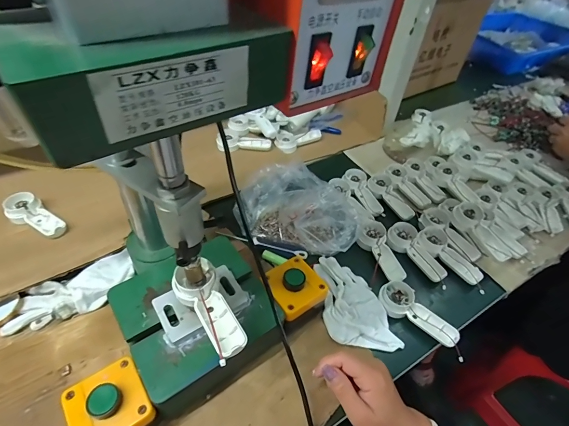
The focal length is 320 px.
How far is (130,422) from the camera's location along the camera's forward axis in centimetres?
30.8

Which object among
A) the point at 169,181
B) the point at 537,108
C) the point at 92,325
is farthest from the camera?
the point at 537,108

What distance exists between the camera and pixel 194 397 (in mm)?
370

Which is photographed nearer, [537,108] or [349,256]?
[349,256]

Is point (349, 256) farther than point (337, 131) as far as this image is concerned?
No

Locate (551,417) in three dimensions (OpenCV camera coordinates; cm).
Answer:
(86.7, 66.2, 105.2)

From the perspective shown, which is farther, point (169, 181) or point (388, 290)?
point (388, 290)

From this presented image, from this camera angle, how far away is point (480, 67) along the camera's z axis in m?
1.105

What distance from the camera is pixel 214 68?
0.147 m

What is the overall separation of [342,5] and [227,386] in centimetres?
39.1

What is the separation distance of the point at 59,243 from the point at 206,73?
463 mm

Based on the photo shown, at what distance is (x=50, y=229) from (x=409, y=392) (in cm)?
113.1

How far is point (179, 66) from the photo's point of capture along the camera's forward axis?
0.137 meters

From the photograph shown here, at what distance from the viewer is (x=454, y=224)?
0.554 meters

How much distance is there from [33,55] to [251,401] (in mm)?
380

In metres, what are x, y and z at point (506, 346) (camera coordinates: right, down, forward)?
(0.580, 0.350, 0.848)

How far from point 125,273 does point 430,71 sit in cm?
93.9

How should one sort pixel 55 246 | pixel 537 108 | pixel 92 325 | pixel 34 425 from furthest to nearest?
pixel 537 108 → pixel 55 246 → pixel 92 325 → pixel 34 425

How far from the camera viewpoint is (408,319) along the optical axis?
1.492 feet

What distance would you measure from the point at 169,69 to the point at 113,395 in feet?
1.034

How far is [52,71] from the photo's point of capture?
0.112 m

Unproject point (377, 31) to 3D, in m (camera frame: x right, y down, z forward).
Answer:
(0.059, -0.115, 0.206)

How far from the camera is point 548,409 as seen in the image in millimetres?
1054
